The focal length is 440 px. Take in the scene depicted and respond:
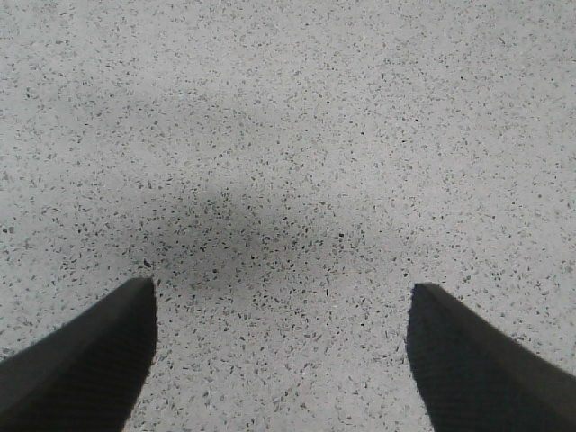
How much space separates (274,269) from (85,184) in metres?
0.129

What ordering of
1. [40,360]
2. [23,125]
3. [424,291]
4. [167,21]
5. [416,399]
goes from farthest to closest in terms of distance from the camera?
[167,21] → [23,125] → [416,399] → [424,291] → [40,360]

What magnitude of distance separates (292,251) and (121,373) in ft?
0.601

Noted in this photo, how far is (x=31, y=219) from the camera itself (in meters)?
0.269

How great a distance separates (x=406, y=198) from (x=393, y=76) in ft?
0.312

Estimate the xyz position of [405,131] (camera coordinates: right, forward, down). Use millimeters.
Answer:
(84, 308, -51)

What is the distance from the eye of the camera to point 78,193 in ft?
0.907

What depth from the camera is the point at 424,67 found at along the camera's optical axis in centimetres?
32.8

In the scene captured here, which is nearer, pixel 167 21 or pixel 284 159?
pixel 284 159

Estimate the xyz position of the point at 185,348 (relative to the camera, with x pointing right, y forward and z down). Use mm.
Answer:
(-56, 250, 80)

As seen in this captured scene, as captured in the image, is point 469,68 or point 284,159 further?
point 469,68

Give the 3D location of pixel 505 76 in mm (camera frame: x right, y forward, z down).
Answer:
(163, 331, -96)

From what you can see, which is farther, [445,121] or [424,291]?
[445,121]

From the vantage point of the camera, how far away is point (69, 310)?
25.3 centimetres

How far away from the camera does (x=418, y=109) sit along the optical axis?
315 millimetres

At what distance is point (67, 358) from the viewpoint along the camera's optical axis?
0.246ft

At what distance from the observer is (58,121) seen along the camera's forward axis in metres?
0.292

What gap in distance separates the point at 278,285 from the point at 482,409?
7.45 inches

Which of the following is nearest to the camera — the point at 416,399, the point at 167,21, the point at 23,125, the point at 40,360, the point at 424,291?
the point at 40,360

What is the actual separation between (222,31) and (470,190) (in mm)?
207

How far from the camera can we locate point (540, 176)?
304 millimetres

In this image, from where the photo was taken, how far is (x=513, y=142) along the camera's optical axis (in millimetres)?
312

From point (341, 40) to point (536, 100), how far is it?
149 mm
